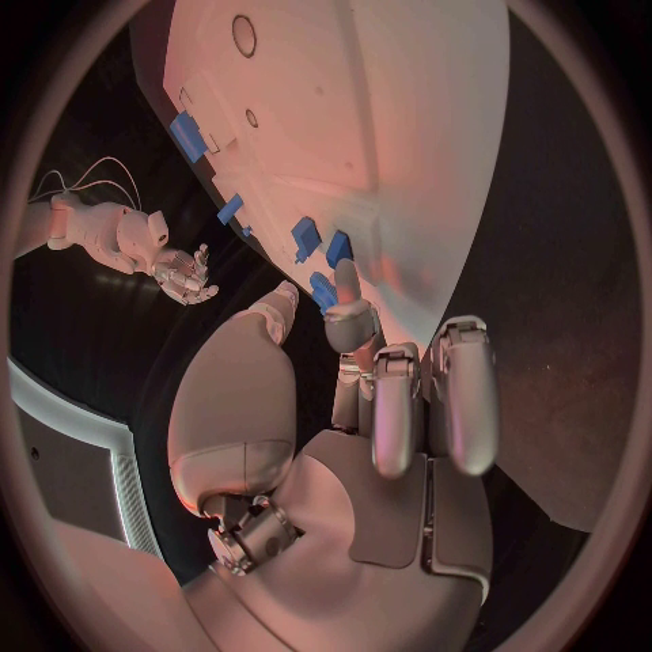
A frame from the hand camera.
[request] For this photo, is the blocks seen at (340, 246) or the spot at (345, 173) closer to the camera?
[reply] spot at (345, 173)
[request] quick q: the spot at (433, 258) farther from cam than the spot at (300, 193)? Yes or no?
[reply] no
[request] Which one's nearer, the spot at (317, 139) or the spot at (397, 272)?
[reply] spot at (317, 139)
[request] Is the spot at (185, 314) at a shallower depth than the spot at (420, 302)? Yes or no?
[reply] no
[request] Estimate the distance that separates the blocks seen at (340, 246) and the spot at (300, 193). In centimeters, please. Digits only.
[reply] 5.2
[request] Length of the straight line joining the spot at (185, 314) and the spot at (317, 139) (centimeters)? Digits only.
[reply] 108.6
